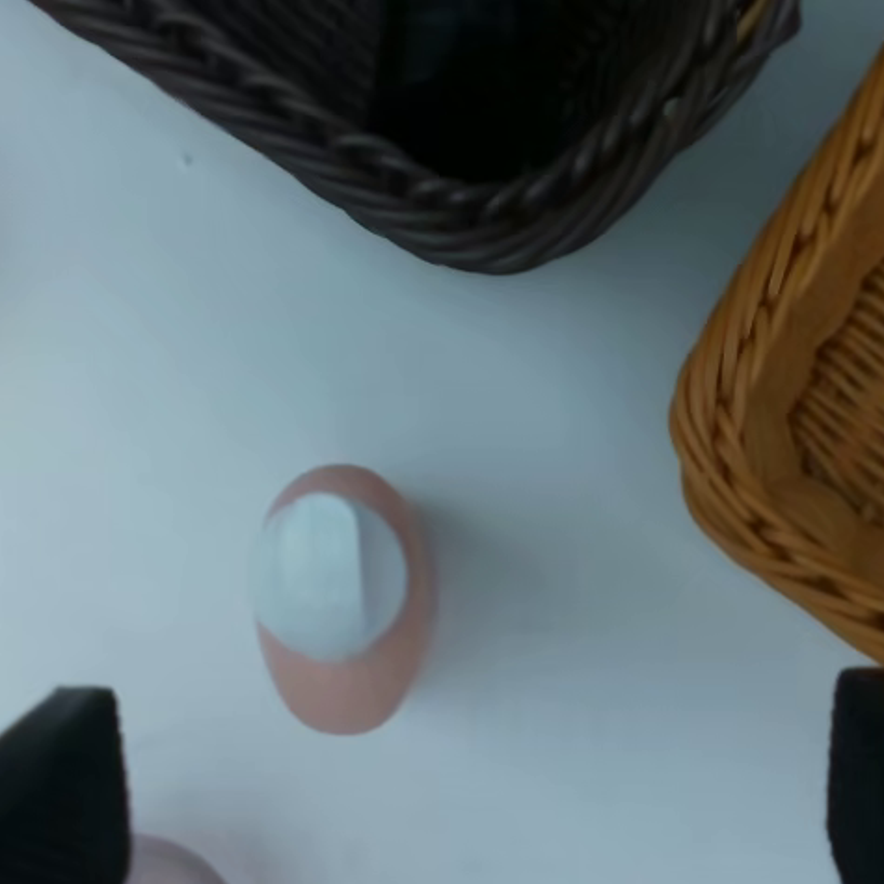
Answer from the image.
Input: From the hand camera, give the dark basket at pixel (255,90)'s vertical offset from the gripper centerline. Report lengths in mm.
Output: Target offset 53 mm up.
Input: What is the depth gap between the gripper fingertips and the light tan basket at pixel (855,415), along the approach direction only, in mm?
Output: Something like 188 mm.
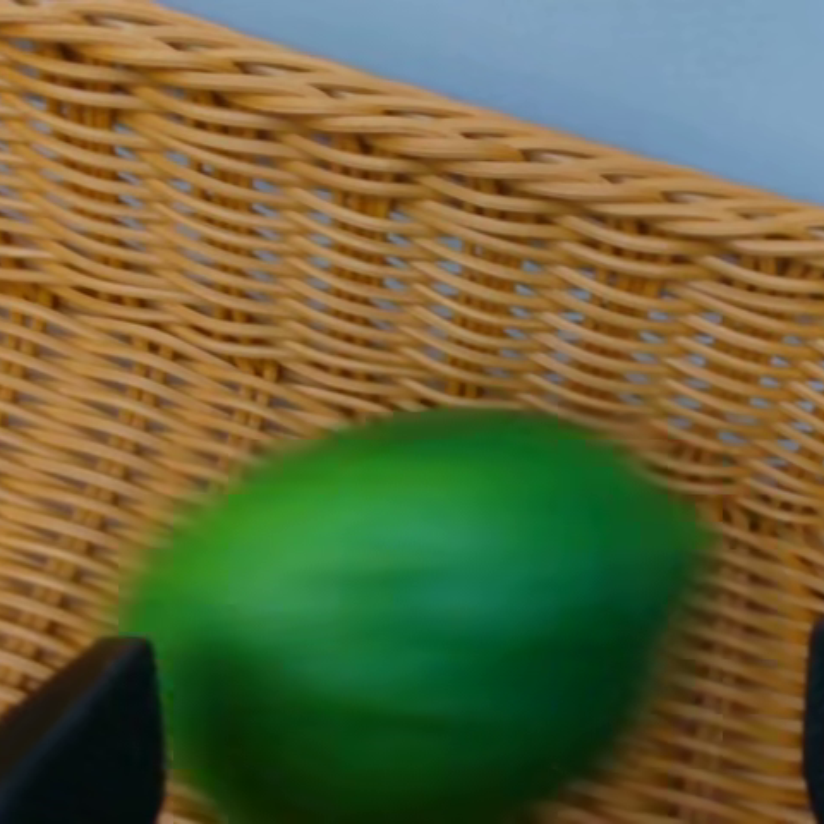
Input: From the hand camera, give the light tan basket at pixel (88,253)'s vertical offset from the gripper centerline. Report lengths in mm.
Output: Target offset 15 mm up.
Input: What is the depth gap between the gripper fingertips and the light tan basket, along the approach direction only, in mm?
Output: Something like 143 mm.
